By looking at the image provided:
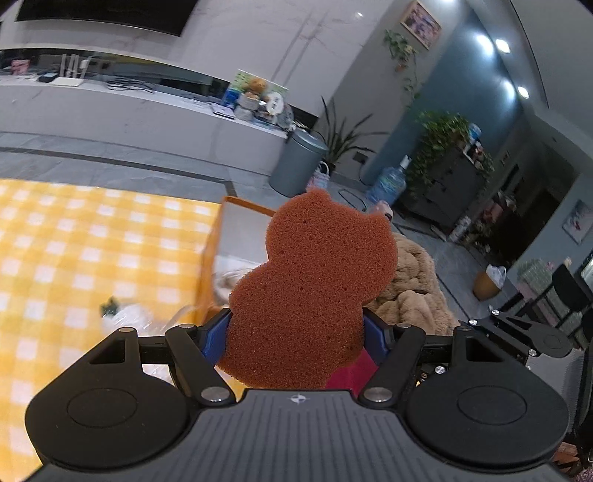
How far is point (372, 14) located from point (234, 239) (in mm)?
1977

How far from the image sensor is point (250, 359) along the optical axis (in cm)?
11.4

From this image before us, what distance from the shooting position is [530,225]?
374.8cm

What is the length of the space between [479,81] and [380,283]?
3151mm

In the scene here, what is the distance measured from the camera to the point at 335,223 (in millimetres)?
135

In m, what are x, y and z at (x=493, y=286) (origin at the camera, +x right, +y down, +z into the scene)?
(1.651, 0.334, 1.886)

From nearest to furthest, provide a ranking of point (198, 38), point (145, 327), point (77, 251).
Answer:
point (145, 327)
point (77, 251)
point (198, 38)

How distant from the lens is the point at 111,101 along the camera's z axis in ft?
3.531

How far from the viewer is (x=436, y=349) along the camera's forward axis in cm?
8.5

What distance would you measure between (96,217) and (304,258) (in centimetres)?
40.2

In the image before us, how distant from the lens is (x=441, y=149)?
217.4 cm

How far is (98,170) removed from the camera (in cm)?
104.8

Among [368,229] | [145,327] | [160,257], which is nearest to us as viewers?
[368,229]

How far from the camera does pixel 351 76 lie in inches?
67.82

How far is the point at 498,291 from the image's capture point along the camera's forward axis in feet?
6.188

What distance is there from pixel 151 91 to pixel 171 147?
15.14 inches

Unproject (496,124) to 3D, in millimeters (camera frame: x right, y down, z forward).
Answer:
(2466, -1510, 2498)

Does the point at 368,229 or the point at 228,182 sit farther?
the point at 228,182

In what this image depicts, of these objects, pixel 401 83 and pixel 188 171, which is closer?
pixel 188 171

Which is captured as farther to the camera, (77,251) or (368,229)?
(77,251)

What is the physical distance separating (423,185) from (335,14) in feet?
5.589

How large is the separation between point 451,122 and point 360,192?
1143 millimetres

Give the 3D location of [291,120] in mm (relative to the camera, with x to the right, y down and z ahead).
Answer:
(-37, -879, 1791)
